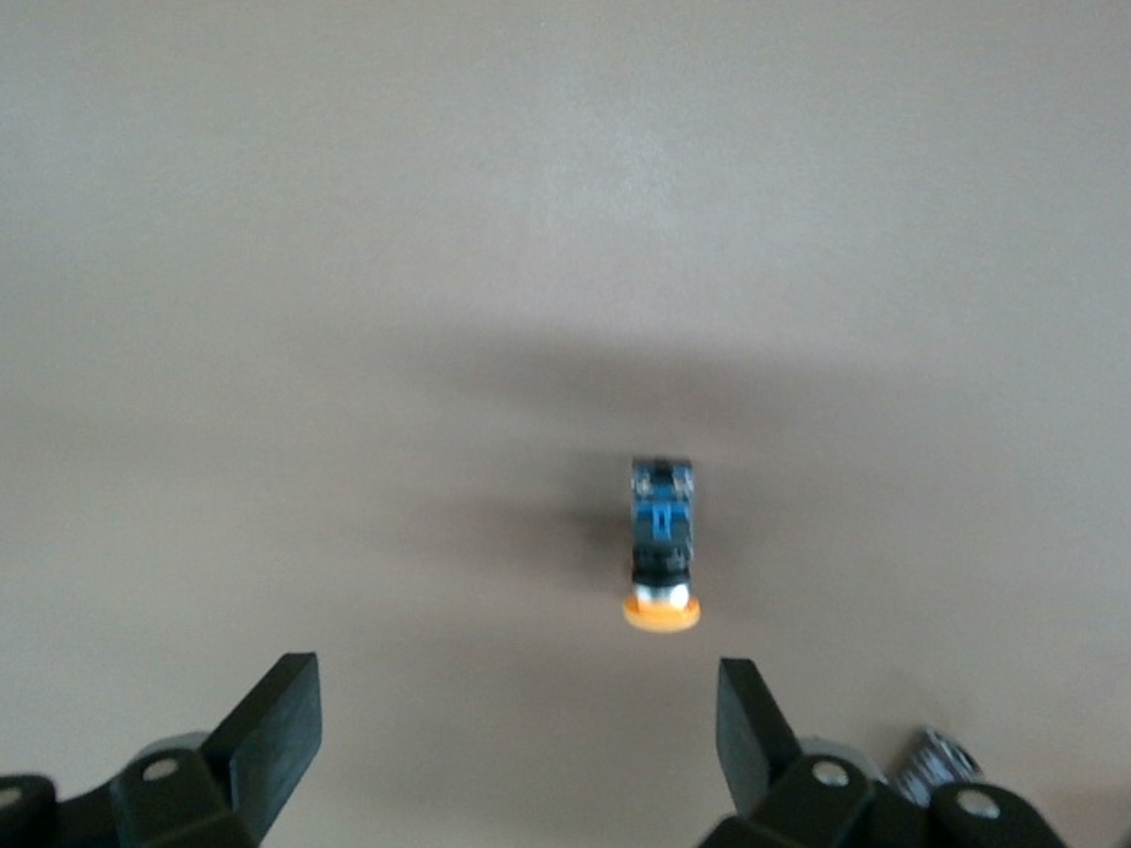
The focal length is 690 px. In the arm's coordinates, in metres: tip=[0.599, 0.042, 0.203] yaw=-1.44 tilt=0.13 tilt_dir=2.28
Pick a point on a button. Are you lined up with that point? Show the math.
Button: pixel (663, 546)
Going straight down, the gripper lands at: (586, 470)
Offset right in the picture ≈ 0.040 m
Offset up in the picture ≈ -0.029 m
Picture right, in the arm's axes = (cos(yaw), sin(yaw)) = (cos(-1.44), sin(-1.44)) = (0.130, -0.991)
Picture up, in the arm's axes = (-sin(yaw), cos(yaw)) = (0.991, 0.130)
Move = offset right × picture right + offset up × picture up = 0.040 × (0.130, -0.991) + (-0.029) × (0.991, 0.130) = (-0.024, -0.043) m
Goal = tip + move = (0.599, 0.042) + (-0.024, -0.043) = (0.575, -0.001) m
Length of the move = √((-0.024)² + (-0.043)²) = 0.049 m
Lined up (within 0.02 m)? 0.049 ≥ 0.02, so no
